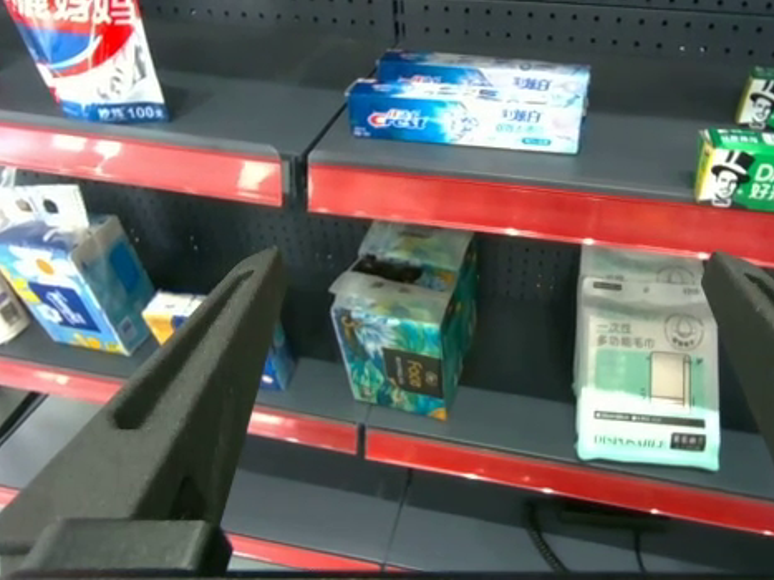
[request] Find the distance between the blue-white boxes seen at (466, 105) and the camera. Reply in plain English.
[reply] The blue-white boxes seen at (466, 105) appears at a camera distance of 44.6 centimetres.
[request] What is the true length of the blue-white boxes seen at (466, 105), not its size in pixels? Reply in plain English.
[reply] Taking its longest dimension, the blue-white boxes seen at (466, 105) measures about 19.5 centimetres.
[request] What gripper opening do I need for the blue-white boxes seen at (466, 105)? Reply in plain English.
[reply] The width across the blue-white boxes seen at (466, 105) works out to 4.7 centimetres.
